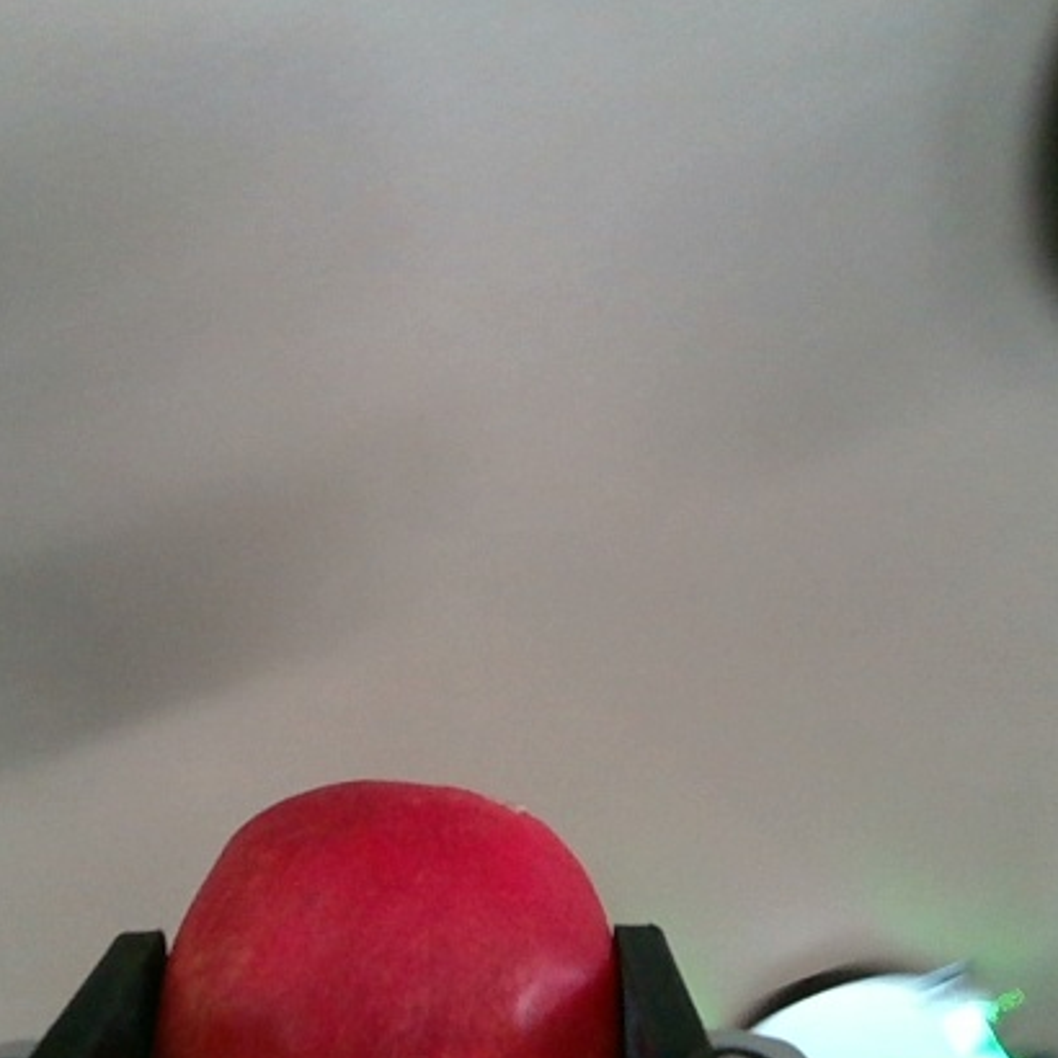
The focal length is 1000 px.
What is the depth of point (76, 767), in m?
0.398
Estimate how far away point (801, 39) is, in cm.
30.2
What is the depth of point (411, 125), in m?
0.295
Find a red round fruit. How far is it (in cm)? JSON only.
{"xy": [388, 1028], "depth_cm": 12.4}
